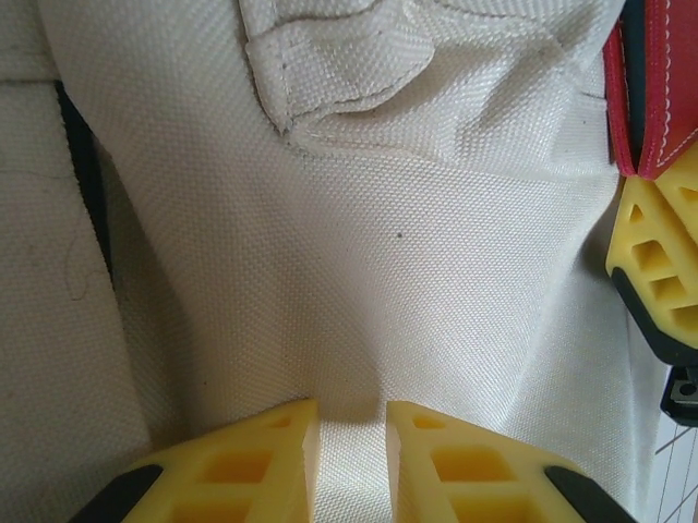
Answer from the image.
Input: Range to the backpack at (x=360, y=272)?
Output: Around 0.086 m.
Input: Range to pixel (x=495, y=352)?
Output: Around 0.116 m.
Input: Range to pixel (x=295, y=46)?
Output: Around 0.064 m.
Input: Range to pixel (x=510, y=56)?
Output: Around 0.086 m.
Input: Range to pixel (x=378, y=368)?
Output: Around 0.094 m.
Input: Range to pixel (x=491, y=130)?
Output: Around 0.087 m.
